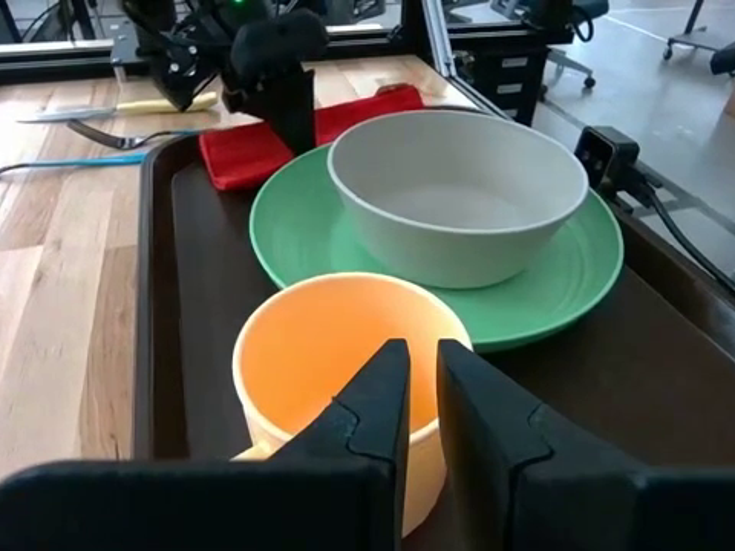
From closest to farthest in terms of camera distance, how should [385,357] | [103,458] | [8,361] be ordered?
[385,357] → [103,458] → [8,361]

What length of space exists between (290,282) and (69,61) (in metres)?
0.576

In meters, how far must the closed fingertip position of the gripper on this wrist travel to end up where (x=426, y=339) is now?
0.100

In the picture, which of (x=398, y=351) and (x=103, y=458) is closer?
(x=398, y=351)

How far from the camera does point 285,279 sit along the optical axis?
0.317 metres

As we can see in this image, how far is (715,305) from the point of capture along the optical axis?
311mm

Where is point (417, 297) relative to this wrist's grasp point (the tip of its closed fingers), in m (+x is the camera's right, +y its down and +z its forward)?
(0.007, -0.011, 0.098)

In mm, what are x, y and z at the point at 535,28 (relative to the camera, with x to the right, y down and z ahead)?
(276, -406, 804)

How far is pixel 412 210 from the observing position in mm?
403

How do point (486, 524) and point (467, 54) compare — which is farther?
point (467, 54)

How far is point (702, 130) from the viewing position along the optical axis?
2780 millimetres

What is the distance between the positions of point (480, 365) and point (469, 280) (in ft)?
0.750

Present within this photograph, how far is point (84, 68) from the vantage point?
670 mm

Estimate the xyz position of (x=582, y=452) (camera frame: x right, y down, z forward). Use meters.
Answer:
(0.026, 0.022, 0.059)

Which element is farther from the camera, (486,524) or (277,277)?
(277,277)

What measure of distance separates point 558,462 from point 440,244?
0.228 meters

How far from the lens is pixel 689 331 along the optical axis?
0.314m

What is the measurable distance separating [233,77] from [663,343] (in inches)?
14.94

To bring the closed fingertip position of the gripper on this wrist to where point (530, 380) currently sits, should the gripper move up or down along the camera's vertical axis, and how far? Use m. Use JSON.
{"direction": "down", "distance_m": 0.041}

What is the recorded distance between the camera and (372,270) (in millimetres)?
353

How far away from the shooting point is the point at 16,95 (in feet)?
2.046

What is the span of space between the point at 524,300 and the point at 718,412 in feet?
0.407

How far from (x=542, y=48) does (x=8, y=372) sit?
85.0 centimetres

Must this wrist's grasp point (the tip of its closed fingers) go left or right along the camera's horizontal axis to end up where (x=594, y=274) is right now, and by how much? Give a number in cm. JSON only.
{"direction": "right", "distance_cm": 13.5}

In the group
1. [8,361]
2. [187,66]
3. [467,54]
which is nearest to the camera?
[8,361]

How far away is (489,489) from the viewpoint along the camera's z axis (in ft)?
0.237

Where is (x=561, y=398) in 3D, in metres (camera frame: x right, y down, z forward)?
(0.109, 0.070, 0.275)
